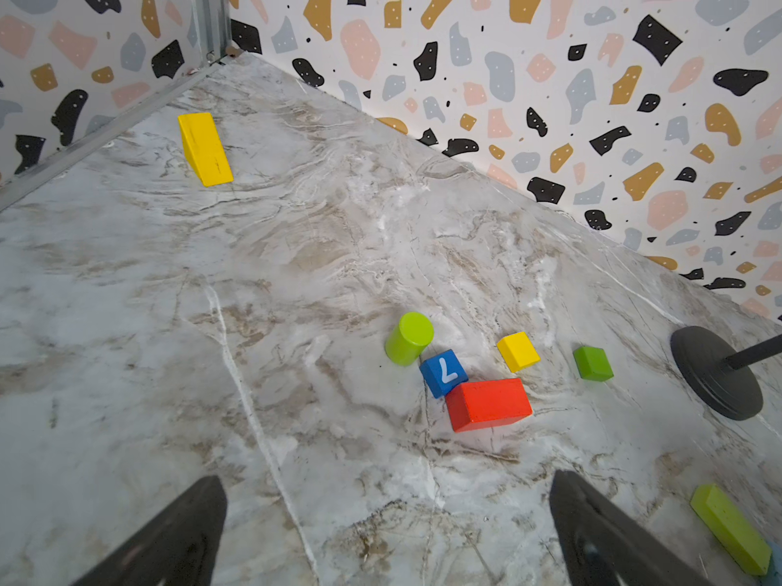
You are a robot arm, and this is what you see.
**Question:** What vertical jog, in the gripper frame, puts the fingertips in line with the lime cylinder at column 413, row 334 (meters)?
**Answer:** 0.047 meters down

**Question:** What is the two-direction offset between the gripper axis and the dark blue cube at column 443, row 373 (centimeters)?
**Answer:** 4.6 centimeters right, then 8.3 centimeters down

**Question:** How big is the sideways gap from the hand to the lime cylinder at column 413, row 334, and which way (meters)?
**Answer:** 0.021 meters right

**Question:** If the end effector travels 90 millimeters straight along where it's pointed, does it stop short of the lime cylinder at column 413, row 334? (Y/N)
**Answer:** Y

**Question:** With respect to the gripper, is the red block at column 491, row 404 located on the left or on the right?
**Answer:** right

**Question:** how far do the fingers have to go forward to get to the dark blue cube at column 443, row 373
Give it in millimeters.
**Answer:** 164 millimeters

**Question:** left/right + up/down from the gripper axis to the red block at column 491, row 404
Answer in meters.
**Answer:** 0.082 meters right, then 0.093 meters down

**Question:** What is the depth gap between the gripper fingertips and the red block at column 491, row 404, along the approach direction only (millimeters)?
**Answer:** 139 millimeters

